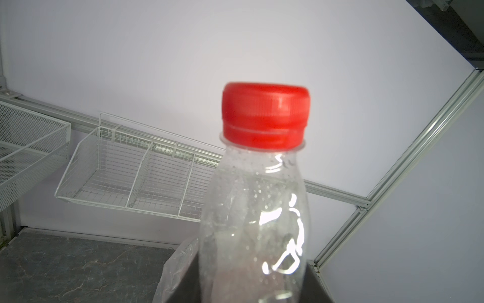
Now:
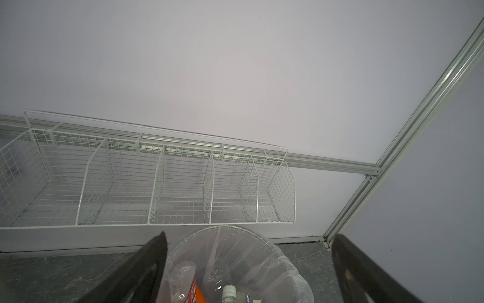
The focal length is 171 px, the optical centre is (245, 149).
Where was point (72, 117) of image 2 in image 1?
[130, 121]
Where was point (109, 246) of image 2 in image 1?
[122, 237]
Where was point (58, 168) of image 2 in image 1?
[105, 160]
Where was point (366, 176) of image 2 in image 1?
[357, 207]
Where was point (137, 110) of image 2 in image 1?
[180, 123]
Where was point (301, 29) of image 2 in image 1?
[315, 83]
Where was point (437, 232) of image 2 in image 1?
[415, 265]
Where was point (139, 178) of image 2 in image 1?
[166, 179]
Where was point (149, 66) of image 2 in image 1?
[198, 93]
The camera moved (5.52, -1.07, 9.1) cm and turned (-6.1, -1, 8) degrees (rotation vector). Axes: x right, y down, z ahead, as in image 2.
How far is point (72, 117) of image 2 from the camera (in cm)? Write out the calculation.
In image 1: (130, 121)
Lens distortion: small
Corrected for the turn = (130, 121) rotated by (6.1, 1, -8) degrees = (128, 119)
Shift in x = 128 - 72 = 56 px
Pixels from centre = 128 - 245 = -117 px
Depth = (focal length * move right - pixels from centre * move ahead) / shift = (171 * 5.52 - (-117) * 9.1) / 56 = (943.92 - (-1064.7)) / 56 = 2008.62 / 56 = 35.9 cm
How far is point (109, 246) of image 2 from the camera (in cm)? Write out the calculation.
In image 1: (122, 237)
Lens distortion: small, but non-square pixels can throw off triangulation
Depth: about 54.6 cm
